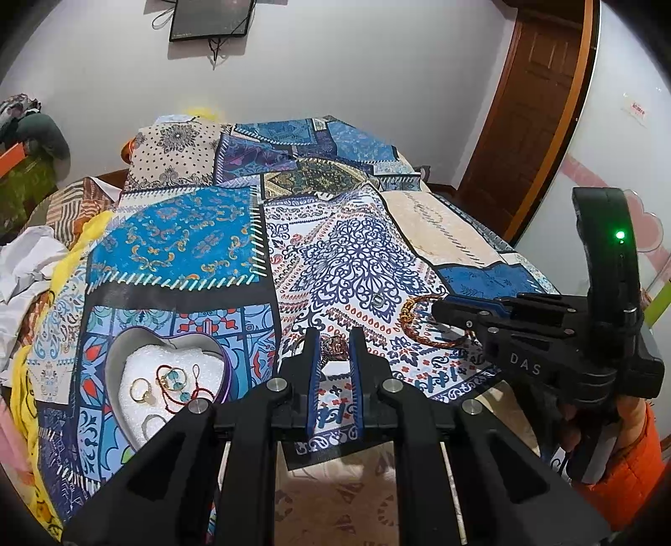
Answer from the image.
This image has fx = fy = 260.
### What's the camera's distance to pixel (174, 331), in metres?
about 0.185 m

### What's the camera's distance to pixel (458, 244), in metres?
about 0.340 m

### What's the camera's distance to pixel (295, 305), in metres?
about 0.214 m

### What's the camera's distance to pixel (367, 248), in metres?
about 0.243 m

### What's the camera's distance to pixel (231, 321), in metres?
about 0.209 m

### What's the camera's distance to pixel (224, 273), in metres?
about 0.246 m

